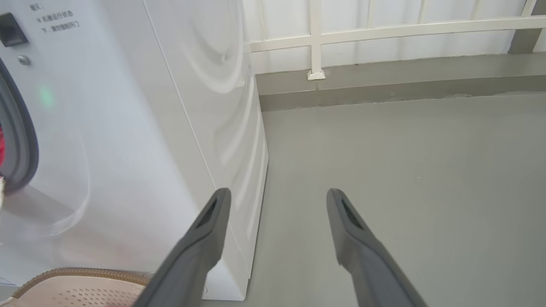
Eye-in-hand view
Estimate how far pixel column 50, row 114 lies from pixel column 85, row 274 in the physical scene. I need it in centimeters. 28.5 cm
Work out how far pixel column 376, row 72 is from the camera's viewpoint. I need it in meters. 0.992 m
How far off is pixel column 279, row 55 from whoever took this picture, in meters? 1.018 m
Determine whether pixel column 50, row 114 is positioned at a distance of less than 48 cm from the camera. yes
